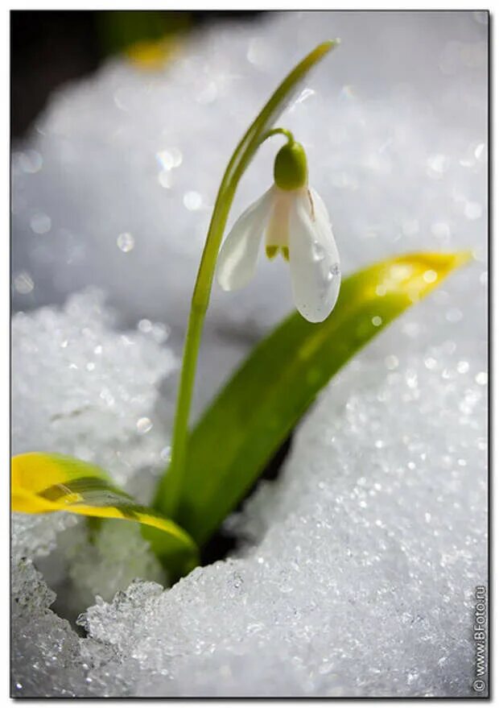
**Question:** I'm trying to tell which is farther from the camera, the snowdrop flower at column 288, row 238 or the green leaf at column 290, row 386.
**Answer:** the green leaf

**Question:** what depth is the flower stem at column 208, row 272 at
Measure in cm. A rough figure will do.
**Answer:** 20 cm

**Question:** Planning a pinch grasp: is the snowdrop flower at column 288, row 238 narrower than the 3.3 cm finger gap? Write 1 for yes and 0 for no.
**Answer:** 1

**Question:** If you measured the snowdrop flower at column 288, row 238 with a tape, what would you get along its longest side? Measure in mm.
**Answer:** 26 mm

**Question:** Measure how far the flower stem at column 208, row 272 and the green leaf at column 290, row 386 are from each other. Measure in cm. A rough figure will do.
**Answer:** 4 cm

